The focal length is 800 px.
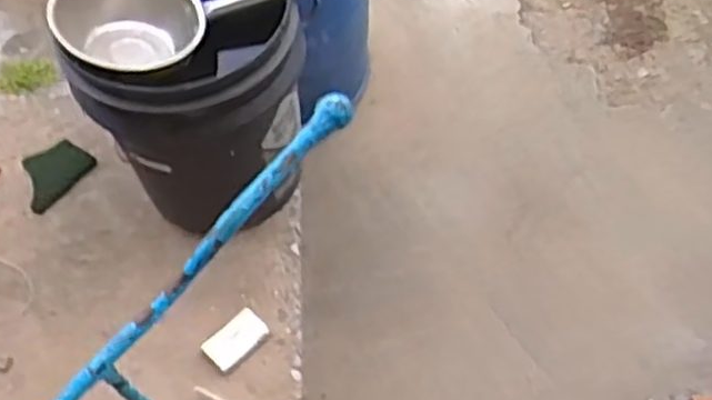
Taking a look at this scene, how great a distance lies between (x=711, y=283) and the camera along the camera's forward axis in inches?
56.77

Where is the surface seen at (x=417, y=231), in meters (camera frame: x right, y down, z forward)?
(0.123, 0.063, 1.585)

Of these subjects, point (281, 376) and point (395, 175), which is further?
point (395, 175)

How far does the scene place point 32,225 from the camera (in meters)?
1.316

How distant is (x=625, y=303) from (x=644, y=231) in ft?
0.522

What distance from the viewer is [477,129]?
1.683 metres

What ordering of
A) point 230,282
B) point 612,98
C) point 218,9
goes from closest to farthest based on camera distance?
point 218,9 < point 230,282 < point 612,98

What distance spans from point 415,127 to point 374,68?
204 mm

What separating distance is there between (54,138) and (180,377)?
1.667ft

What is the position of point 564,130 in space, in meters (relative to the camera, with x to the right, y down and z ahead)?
(0.446, -0.148, 1.680)

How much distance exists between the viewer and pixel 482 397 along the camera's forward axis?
1432 millimetres

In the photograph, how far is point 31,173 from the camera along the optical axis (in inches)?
52.58

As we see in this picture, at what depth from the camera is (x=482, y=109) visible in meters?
1.705

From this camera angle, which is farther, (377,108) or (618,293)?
(377,108)

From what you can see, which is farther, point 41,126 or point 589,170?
point 589,170

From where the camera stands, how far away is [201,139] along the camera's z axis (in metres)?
1.082

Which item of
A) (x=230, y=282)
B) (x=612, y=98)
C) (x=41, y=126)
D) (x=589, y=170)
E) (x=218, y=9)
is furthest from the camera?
(x=612, y=98)

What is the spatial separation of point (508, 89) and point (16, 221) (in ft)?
3.438

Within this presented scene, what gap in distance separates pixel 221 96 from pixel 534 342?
2.509 ft

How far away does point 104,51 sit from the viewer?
107.4cm

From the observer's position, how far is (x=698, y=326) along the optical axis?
1437 millimetres

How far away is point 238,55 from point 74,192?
0.369m

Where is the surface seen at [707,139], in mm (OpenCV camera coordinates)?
(785, -135, 1736)
